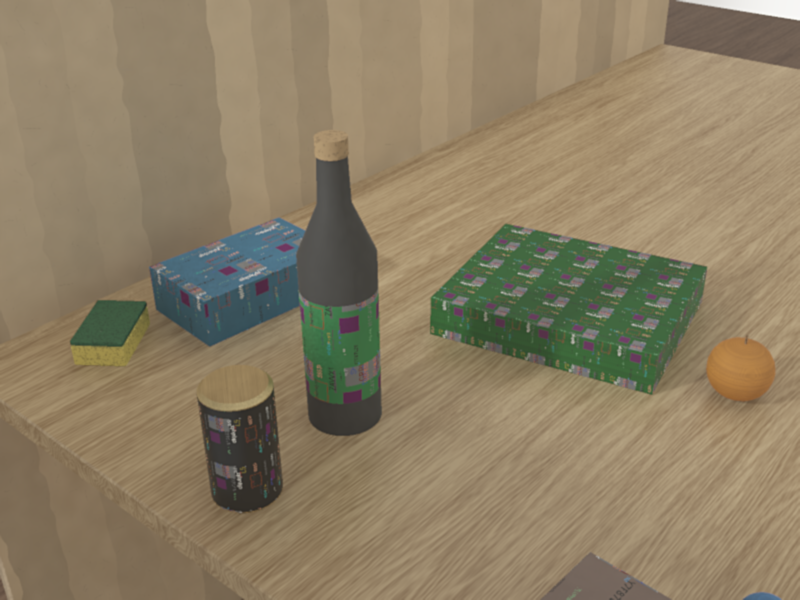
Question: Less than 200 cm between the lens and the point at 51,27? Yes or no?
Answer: Yes

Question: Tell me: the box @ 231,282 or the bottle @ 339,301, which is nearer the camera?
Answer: The bottle

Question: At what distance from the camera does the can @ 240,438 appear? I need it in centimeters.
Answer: 82.4 cm

